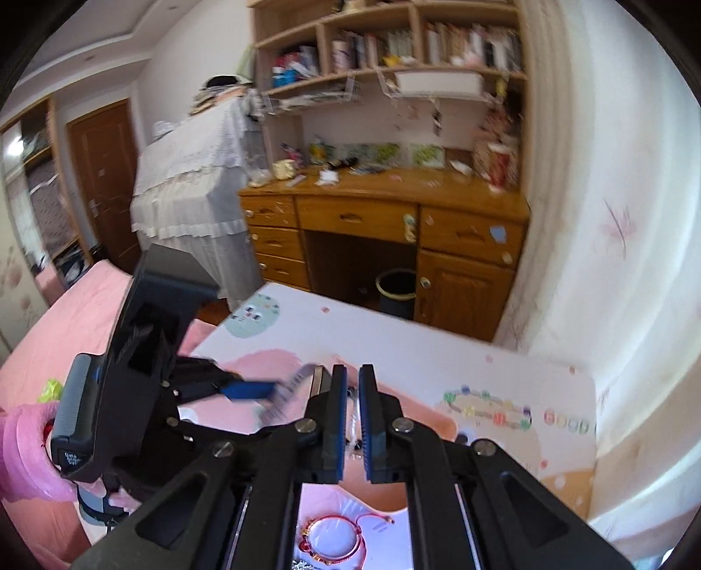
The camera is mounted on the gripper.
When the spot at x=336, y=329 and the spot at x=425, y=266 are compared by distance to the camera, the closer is the spot at x=336, y=329.
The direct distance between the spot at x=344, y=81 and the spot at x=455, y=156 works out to 61 cm.
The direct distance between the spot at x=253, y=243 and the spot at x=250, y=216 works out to 15 cm.
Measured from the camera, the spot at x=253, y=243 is 126 cm away.
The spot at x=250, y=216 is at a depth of 116 cm.
